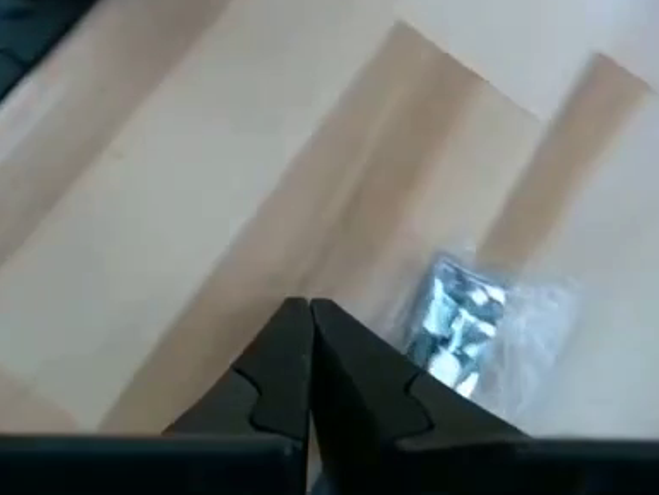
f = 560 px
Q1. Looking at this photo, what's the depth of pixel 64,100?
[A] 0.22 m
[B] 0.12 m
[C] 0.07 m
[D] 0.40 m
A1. B

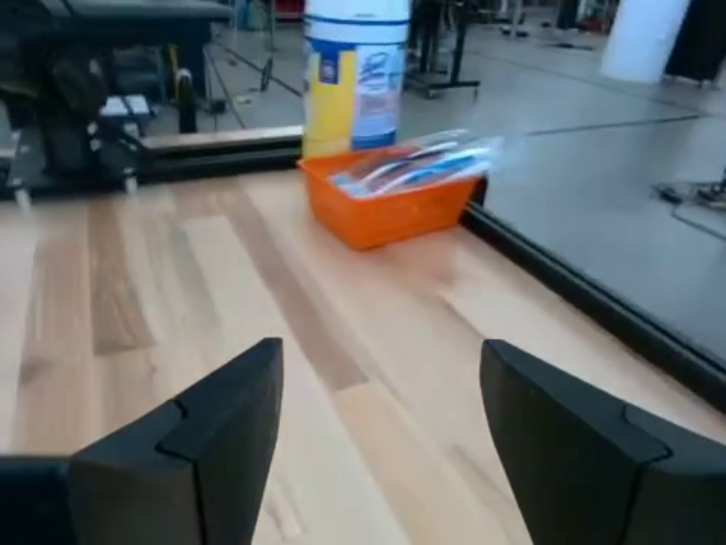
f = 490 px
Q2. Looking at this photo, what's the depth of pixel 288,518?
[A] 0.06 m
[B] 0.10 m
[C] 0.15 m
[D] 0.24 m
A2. D

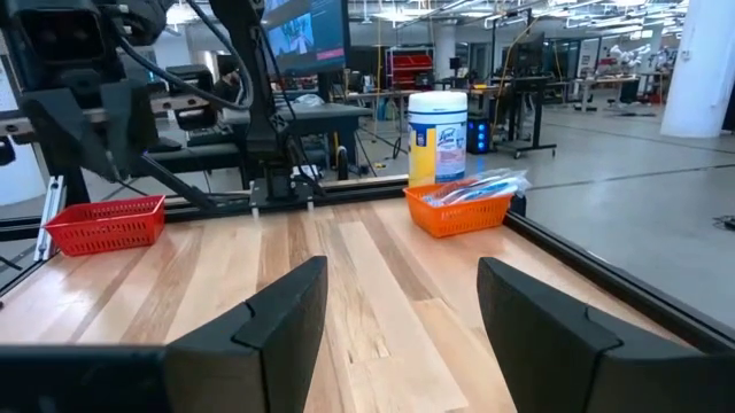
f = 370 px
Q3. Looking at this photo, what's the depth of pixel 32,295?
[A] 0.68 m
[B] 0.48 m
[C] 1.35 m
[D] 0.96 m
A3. B

